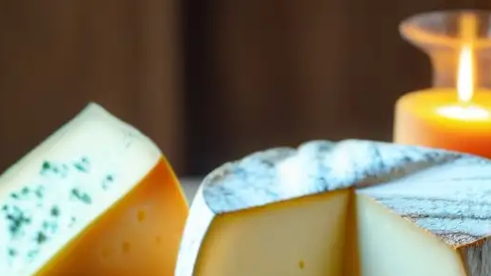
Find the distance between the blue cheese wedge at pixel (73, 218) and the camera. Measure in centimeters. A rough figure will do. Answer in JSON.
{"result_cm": 79}
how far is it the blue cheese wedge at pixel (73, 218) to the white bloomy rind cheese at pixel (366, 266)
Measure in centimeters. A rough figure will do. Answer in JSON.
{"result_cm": 11}
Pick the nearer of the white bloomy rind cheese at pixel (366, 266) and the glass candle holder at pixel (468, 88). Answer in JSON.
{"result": "white bloomy rind cheese"}
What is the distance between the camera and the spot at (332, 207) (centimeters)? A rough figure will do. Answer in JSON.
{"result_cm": 76}
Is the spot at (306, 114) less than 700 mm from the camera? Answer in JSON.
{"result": false}
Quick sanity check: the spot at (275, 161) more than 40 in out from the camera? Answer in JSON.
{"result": false}
